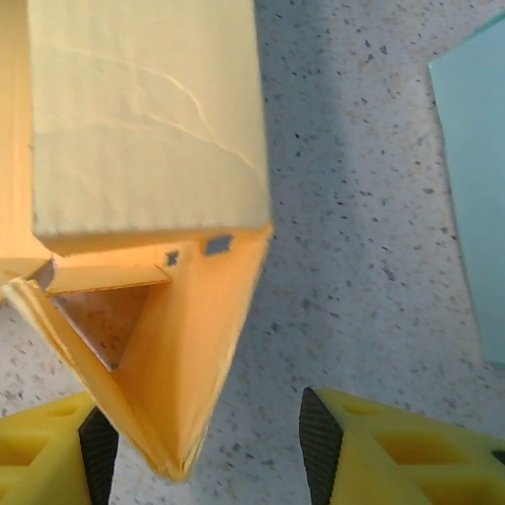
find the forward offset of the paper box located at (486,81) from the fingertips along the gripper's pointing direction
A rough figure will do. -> About 0.12 meters along the axis.
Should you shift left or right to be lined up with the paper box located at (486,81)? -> Right.
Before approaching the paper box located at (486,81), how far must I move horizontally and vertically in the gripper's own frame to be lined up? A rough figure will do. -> Go 0.12 meters right and 0.06 meters up.
